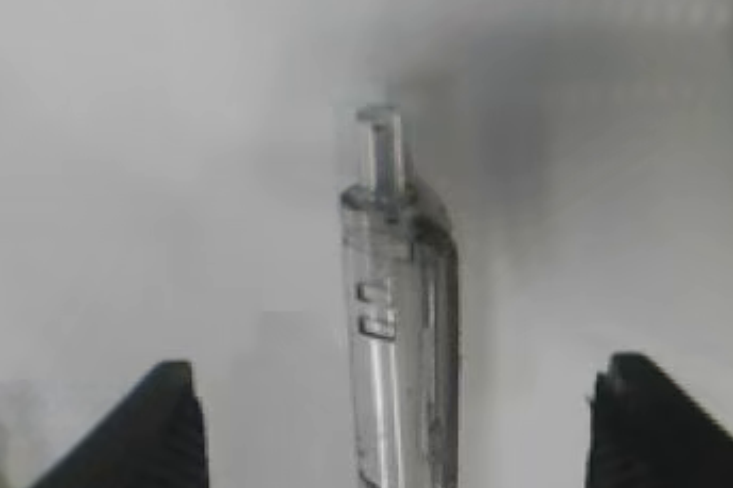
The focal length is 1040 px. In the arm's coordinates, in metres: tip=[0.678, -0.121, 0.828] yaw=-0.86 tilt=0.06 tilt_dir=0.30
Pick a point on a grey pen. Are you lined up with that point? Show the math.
Grey pen: at (397, 235)
Going straight down, the gripper lands at: (389, 304)
Error right in the image ~ 0.001 m
Error up in the image ~ 0.010 m
Image right, in the arm's axes = (cos(yaw), sin(yaw)) = (cos(-0.86), sin(-0.86)) = (0.652, -0.758)
Image up, in the arm's axes = (-sin(yaw), cos(yaw)) = (0.758, 0.652)
Move = error right * image right + error up * image up = 0.001 * (0.652, -0.758) + 0.010 * (0.758, 0.652) = (0.008, 0.006) m
Target = tip + move = (0.678, -0.121) + (0.008, 0.006) = (0.686, -0.115) m
Length of the move = sqrt(0.008**2 + 0.006**2) = 0.010 m
Lined up (within 0.02 m)? 0.010 < 0.02, so yes
